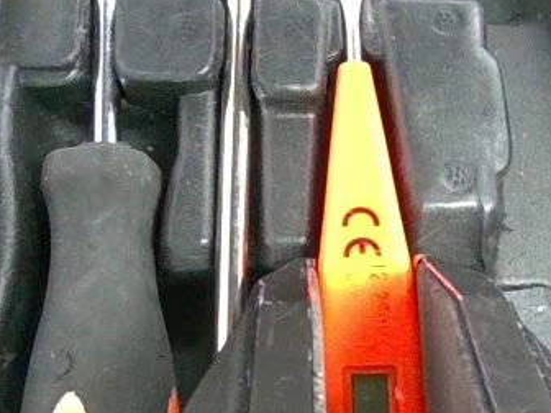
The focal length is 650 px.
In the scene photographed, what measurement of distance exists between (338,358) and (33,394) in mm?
44

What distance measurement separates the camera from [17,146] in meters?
0.107

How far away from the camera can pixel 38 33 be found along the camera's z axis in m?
0.112

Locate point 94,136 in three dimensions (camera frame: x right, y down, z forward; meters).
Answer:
(-0.030, -0.012, 0.111)

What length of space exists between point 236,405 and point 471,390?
25 millimetres

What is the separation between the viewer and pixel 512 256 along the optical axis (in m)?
0.119

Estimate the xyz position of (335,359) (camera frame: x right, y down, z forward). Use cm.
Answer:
(0.9, 2.2, 9.1)

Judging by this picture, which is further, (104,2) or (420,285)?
(104,2)

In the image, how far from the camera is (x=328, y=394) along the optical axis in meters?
0.090

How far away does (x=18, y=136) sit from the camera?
10.7cm

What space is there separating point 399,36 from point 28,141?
0.211ft

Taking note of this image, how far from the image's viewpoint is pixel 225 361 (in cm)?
7.8

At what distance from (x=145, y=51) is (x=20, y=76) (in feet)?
0.069

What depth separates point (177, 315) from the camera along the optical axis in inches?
4.20

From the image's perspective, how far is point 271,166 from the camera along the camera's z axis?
0.356 ft
